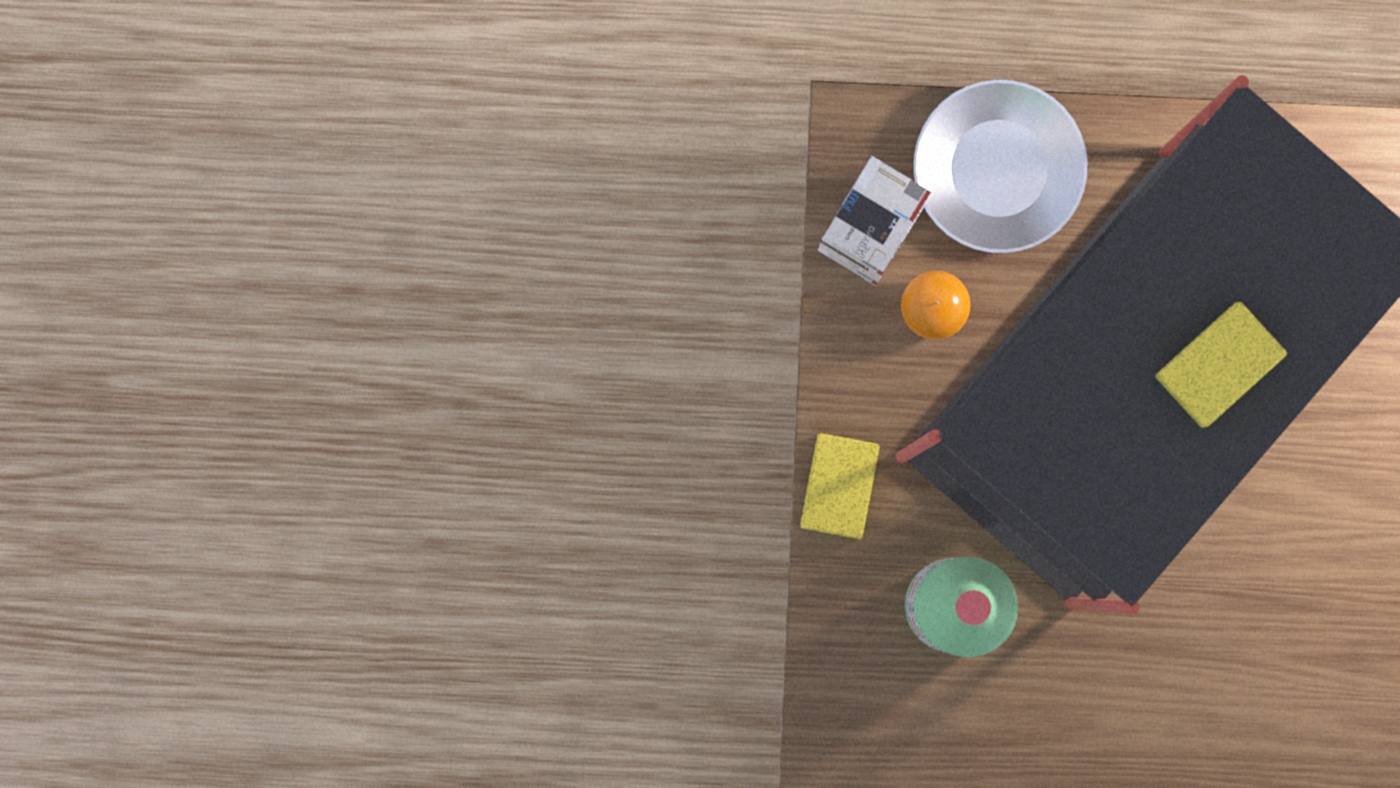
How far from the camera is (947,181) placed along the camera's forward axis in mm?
3892

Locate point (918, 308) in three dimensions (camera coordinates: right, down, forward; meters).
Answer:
(0.202, -0.079, 3.838)

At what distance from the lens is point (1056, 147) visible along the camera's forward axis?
3890 mm

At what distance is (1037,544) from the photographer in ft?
11.805

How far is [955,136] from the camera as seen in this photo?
3894 mm

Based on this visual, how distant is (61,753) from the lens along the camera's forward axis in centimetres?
451.7

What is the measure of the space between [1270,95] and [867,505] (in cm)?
93.9

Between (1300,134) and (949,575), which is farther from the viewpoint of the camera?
(949,575)

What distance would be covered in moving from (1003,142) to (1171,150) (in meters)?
0.166

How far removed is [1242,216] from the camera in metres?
3.338

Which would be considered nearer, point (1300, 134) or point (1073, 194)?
point (1300, 134)

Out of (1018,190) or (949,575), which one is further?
(1018,190)

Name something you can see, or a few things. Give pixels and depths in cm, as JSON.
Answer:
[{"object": "plate", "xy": [1001, 166], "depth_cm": 389.5}, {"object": "bottle", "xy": [962, 606], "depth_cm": 357.0}]

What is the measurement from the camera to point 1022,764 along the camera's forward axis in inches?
152.52

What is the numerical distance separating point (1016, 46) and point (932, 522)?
0.845 meters

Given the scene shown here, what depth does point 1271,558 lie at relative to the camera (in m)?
3.883

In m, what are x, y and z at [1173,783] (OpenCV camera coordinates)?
(0.442, 0.364, 3.873)

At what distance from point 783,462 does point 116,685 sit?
0.767 metres
